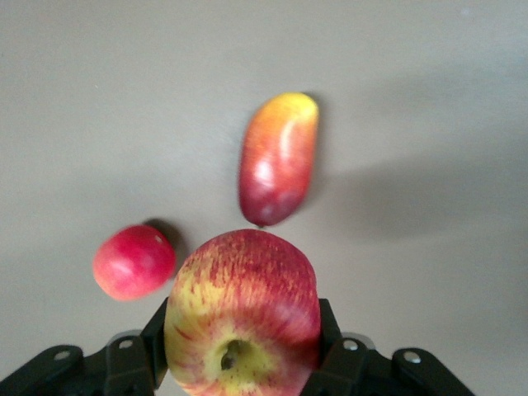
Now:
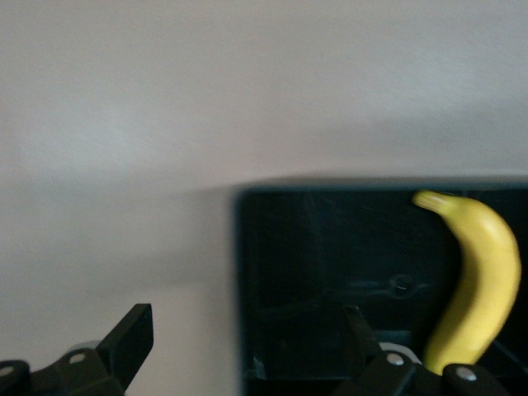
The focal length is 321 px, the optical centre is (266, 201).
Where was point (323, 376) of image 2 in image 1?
out of view
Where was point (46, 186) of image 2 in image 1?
[411, 220]
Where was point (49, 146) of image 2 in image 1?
[419, 179]
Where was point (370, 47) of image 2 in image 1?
out of view
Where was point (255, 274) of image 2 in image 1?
out of view
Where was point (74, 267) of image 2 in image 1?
[431, 300]
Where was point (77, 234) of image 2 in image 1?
[438, 267]
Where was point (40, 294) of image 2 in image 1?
[390, 327]
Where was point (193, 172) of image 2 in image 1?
out of view
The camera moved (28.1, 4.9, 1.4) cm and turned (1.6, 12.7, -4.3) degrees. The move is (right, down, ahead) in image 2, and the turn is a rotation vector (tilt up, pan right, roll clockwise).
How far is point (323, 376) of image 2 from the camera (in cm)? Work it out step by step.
Match in image 1: out of view, so can't triangulate
Estimated depth ~ 34.9 cm
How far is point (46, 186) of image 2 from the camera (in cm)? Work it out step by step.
Match in image 1: (411, 220)
Lens distortion: small
With the camera's turn undone = (411, 220) rotated by (-1.6, -12.7, 4.3) degrees = (330, 235)
Disparity in x = 330 - 46 = 284 px
Pixels from centre = 330 - 266 = 64 px
Depth = (focal length * move right - pixels from centre * move ahead) / disparity = (321 * 28.1 - 64 * 1.4) / 284 = (9020.1 - 89.6) / 284 = 8930.5 / 284 = 31.4 cm
